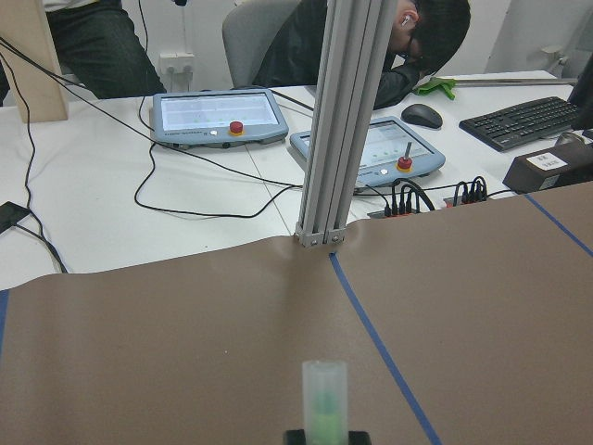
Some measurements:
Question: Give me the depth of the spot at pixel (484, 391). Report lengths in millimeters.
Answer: 468 mm

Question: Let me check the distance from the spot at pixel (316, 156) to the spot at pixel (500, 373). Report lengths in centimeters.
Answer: 32.5 cm

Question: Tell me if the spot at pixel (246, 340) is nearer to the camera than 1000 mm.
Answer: yes

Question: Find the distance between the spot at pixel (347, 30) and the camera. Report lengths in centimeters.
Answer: 41.4 cm

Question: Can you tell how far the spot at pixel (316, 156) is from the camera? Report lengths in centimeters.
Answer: 50.3 cm

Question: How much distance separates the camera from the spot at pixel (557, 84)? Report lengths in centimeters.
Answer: 144.3 cm

